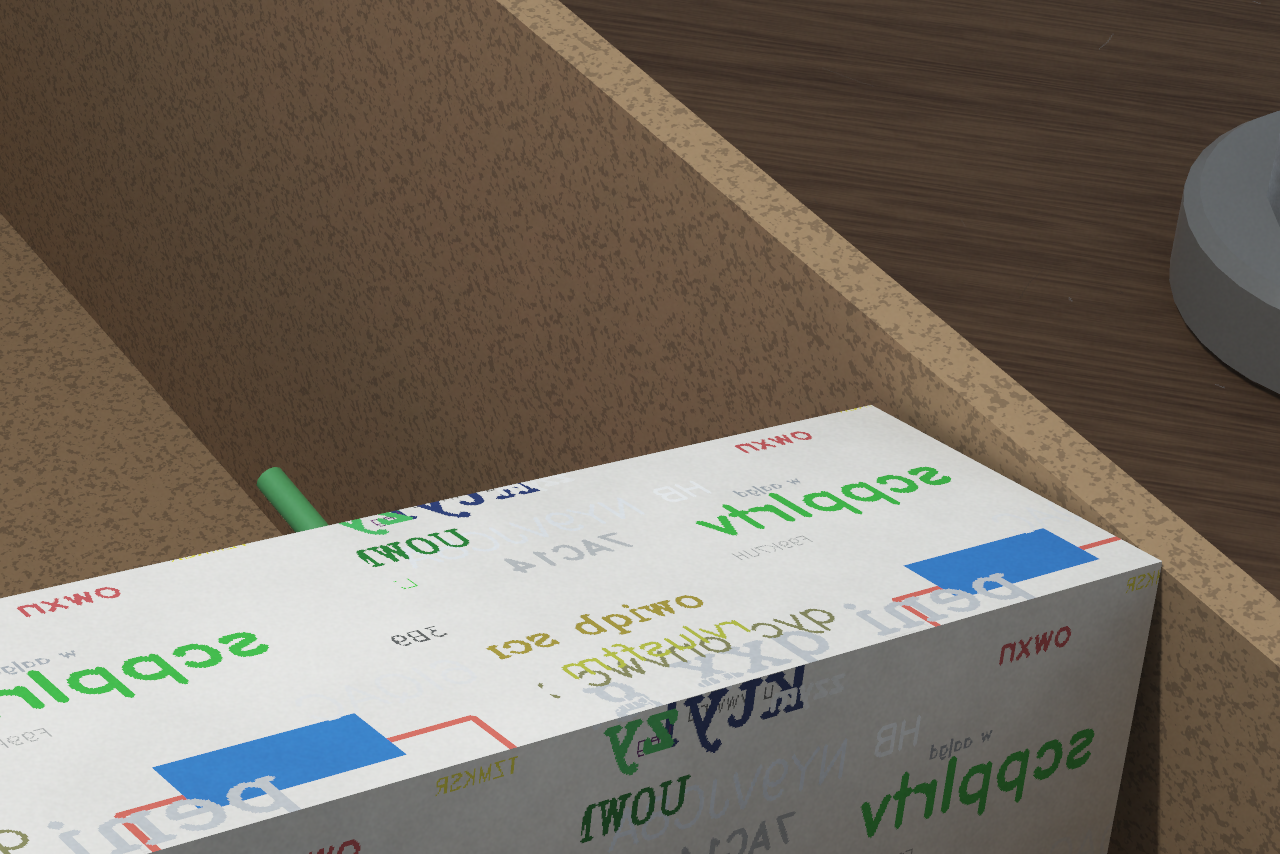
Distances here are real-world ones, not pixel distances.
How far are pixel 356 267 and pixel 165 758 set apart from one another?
308mm

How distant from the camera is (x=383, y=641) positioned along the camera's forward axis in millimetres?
404

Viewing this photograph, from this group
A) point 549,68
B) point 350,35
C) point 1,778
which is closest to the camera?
point 1,778

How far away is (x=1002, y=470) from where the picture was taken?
48.1 cm

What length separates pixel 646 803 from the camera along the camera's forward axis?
401mm

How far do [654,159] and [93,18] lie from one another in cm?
25.7

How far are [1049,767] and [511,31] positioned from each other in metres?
0.19

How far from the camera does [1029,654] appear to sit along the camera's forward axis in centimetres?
44.2

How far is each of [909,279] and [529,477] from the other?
25.9 cm

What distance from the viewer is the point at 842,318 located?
505 mm

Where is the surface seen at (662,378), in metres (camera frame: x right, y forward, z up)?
(0.004, 0.566, 0.009)

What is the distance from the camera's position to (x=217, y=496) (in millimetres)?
779

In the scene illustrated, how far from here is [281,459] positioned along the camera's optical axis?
750 mm

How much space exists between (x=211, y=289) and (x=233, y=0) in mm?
100

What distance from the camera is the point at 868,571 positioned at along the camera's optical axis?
0.44 metres

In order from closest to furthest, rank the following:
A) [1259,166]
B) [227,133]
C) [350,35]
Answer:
[350,35], [227,133], [1259,166]

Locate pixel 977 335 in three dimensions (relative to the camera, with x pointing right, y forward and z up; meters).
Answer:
(0.096, 0.846, 0.026)

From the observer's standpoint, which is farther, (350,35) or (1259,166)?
(1259,166)

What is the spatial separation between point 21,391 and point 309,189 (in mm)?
169

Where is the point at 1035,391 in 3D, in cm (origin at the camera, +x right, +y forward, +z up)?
(11.0, 82.8, 1.0)

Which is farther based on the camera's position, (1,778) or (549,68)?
(549,68)

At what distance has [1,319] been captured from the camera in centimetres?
83.1
